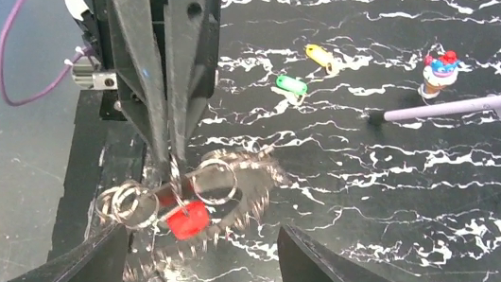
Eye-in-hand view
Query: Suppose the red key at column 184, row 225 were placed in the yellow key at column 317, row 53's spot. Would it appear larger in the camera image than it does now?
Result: no
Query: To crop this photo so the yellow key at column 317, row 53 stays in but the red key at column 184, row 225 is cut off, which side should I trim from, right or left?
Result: left
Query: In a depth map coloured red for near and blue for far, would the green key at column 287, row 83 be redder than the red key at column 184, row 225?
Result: no
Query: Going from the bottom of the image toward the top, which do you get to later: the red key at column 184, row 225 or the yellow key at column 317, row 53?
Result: the yellow key
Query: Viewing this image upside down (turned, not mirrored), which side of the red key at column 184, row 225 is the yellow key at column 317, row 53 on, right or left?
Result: left
